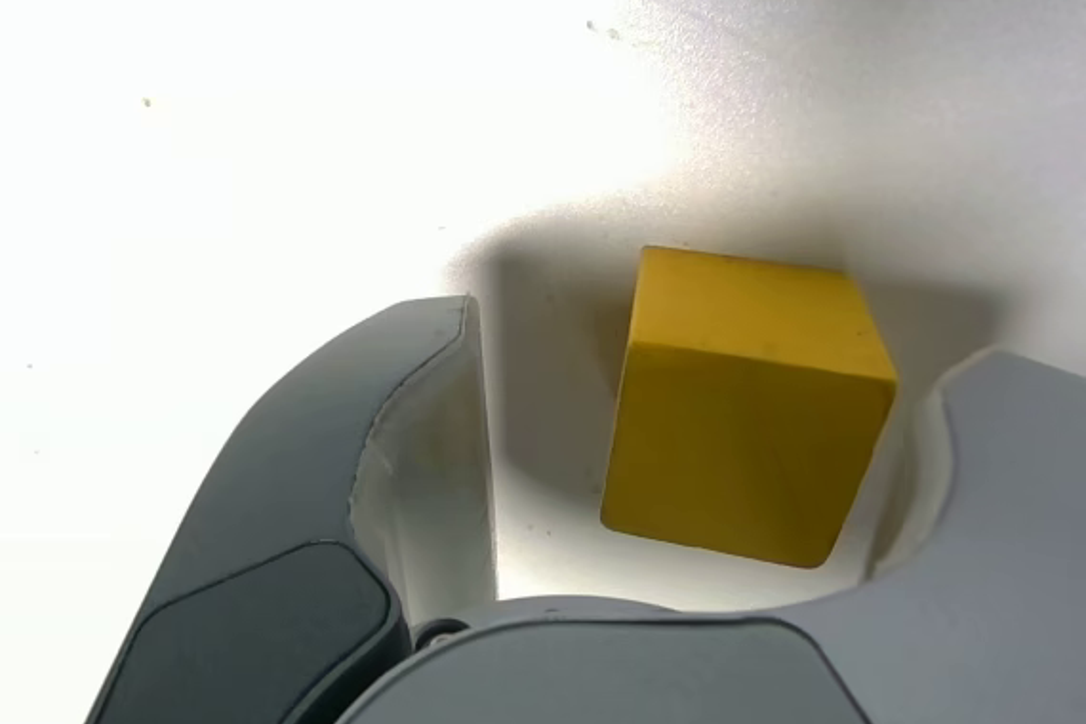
Input: At what distance from the camera does the yellow cube appear?
Output: 4.5 inches
Input: I need the width of the yellow cube.
Output: 1.5 inches
